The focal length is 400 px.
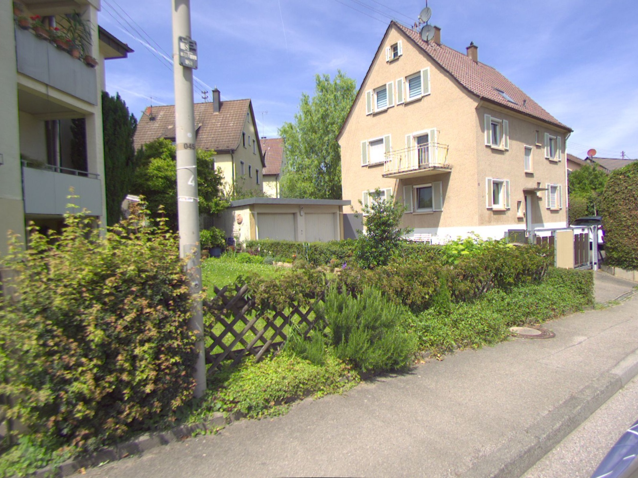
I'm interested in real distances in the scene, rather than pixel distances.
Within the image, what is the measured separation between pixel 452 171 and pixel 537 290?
11.9m

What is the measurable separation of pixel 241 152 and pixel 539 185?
23533mm

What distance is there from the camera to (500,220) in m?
18.3

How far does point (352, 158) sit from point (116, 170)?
13589 millimetres

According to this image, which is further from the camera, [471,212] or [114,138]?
[471,212]

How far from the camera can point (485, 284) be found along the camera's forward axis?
22.0 feet

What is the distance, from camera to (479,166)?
1715 cm

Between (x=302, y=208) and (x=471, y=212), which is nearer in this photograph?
(x=471, y=212)

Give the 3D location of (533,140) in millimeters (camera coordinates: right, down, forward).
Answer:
(11153, -4975, 20474)

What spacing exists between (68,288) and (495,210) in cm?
1835

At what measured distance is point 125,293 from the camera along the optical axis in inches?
321

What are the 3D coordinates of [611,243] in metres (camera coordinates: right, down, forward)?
(9.26, 0.13, 12.47)

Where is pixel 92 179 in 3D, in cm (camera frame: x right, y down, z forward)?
(-639, -162, 1119)

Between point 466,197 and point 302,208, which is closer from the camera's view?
point 466,197

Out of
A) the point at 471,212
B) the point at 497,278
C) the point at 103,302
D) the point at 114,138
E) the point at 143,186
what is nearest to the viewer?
the point at 497,278

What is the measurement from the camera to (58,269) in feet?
7.93

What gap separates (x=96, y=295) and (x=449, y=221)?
582 inches

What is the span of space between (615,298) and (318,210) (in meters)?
13.1

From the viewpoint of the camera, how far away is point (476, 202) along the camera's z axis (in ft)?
56.4

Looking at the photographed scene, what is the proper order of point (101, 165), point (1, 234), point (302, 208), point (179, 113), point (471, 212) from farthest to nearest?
point (302, 208) → point (471, 212) → point (101, 165) → point (1, 234) → point (179, 113)

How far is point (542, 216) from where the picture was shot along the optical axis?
69.4 ft

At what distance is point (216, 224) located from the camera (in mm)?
19107

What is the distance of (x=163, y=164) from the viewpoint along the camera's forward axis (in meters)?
15.6
